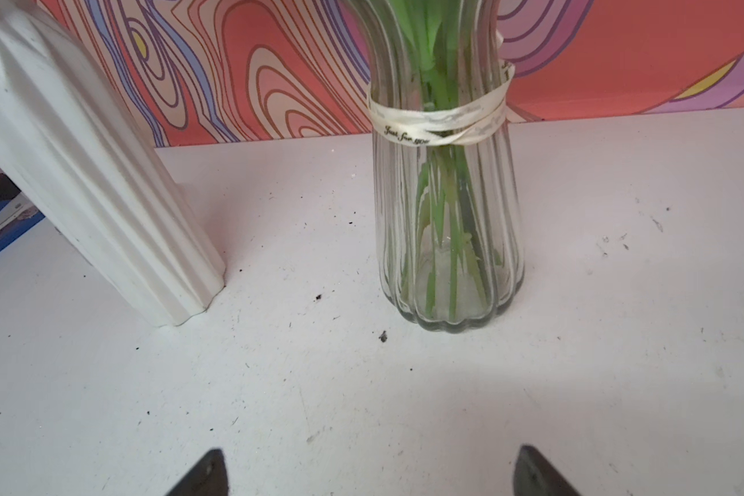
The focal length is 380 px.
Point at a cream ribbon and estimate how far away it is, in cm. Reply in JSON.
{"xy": [463, 118], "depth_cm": 18.0}
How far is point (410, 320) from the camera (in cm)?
28.3
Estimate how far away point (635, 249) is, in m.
0.289
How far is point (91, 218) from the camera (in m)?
0.254
